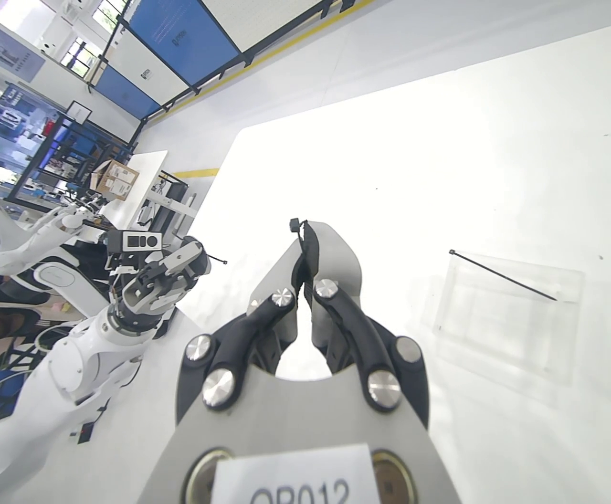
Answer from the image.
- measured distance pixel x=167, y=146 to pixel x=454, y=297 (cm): 406.1
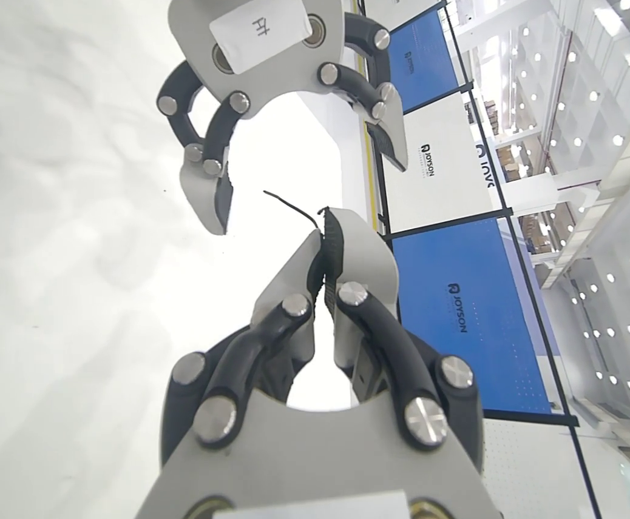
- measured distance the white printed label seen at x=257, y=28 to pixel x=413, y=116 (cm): 264.0
